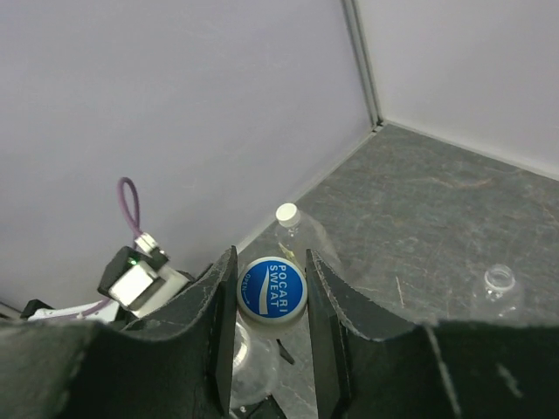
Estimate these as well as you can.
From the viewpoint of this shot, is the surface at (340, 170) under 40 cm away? No.
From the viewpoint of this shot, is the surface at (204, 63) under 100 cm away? Yes.
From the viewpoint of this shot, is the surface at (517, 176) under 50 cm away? No.
